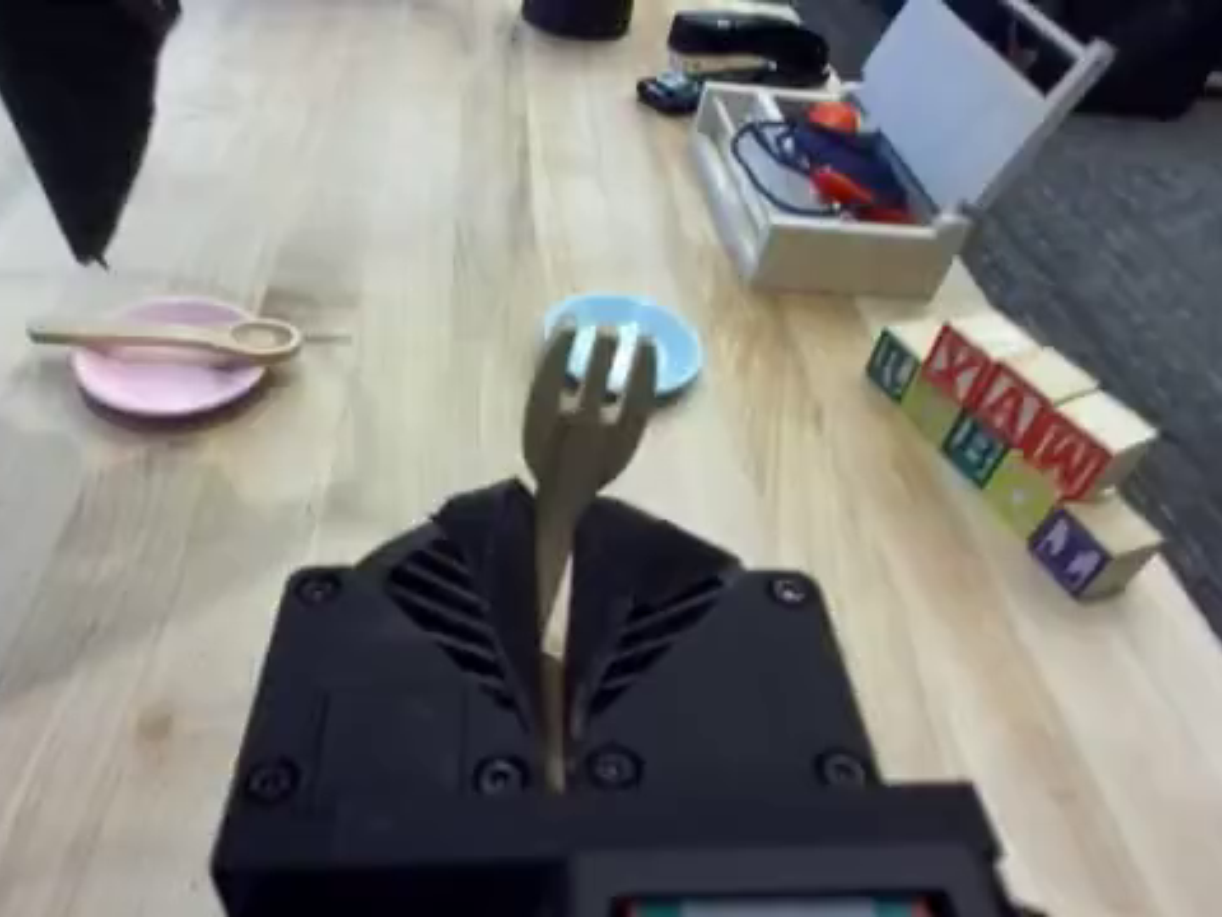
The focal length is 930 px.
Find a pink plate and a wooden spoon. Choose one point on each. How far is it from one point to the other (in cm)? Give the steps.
Pink plate: at (187, 383), depth ~ 39.3 cm
Wooden spoon: at (255, 340), depth ~ 41.2 cm
Difference across the image ~ 3.1 cm
Depth difference = 41.2 - 39.3 = 1.9 cm
Straight-line distance = sqrt(difference across the image**2 + depth difference**2) = sqrt(3.1**2 + 1.9**2) = 3.6 cm
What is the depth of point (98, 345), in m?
0.396
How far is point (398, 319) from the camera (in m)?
0.455
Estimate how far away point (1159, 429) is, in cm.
199.6
